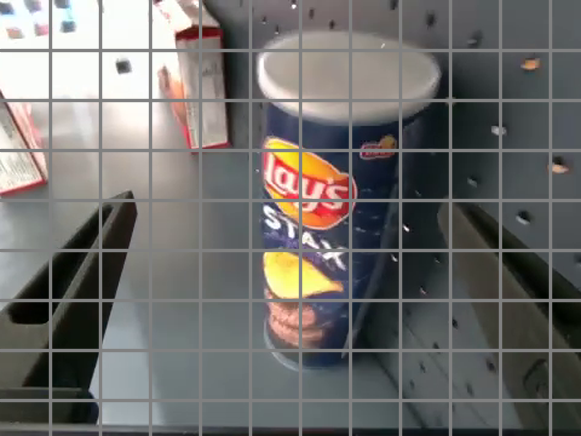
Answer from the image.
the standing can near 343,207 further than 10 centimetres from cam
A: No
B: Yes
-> B
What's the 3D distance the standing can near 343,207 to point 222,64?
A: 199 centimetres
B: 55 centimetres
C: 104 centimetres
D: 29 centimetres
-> D
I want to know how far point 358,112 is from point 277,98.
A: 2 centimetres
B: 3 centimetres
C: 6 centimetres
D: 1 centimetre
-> B
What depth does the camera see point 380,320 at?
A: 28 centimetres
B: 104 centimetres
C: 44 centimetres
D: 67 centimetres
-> A
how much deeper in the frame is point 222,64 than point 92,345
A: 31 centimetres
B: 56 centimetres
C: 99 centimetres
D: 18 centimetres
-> A
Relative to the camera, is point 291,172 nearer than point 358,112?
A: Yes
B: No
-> B
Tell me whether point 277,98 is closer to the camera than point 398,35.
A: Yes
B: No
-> A
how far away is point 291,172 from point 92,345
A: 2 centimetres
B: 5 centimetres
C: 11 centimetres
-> C
